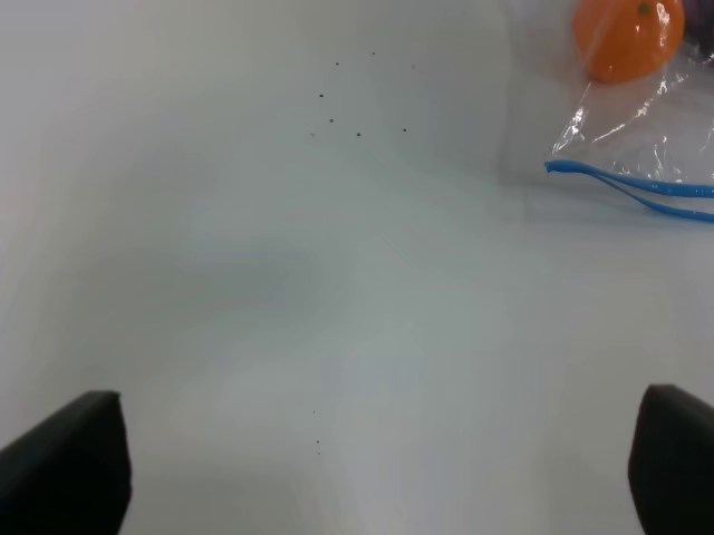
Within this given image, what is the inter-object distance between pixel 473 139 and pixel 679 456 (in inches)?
16.80

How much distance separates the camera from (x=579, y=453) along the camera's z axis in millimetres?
382

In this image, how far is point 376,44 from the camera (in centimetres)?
54.3

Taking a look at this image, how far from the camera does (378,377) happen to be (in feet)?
1.34

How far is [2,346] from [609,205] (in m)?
0.41

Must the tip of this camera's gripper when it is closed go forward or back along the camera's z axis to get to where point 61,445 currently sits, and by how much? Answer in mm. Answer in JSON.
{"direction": "back", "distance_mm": 28}

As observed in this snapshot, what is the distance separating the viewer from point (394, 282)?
0.45 m

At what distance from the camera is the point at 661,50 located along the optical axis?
18.85 inches

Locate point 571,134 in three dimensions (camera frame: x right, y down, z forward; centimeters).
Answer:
(15.6, -10.3, 50.9)

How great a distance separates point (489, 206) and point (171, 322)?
230mm

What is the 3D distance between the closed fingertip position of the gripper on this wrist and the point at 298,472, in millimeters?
264

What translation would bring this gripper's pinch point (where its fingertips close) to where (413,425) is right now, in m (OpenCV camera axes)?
(0.026, 0.058, 0.267)

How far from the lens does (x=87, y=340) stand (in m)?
0.42

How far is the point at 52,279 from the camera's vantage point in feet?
1.46

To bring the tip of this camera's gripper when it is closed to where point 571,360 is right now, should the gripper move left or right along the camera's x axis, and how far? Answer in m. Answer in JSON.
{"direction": "right", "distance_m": 0.125}

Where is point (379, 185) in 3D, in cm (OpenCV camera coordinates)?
(1.2, -6.2, 48.3)

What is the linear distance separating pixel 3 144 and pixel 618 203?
44.5 centimetres

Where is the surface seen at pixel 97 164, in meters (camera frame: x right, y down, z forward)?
(-0.190, -0.077, 0.487)

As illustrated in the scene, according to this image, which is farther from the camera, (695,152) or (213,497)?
(695,152)

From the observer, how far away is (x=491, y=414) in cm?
39.6

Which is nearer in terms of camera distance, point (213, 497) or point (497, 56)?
point (213, 497)

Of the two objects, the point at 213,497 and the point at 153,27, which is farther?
the point at 153,27

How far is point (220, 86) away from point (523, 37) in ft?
0.81

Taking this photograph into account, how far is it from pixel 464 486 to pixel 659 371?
0.14 metres

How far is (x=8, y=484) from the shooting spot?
0.280ft
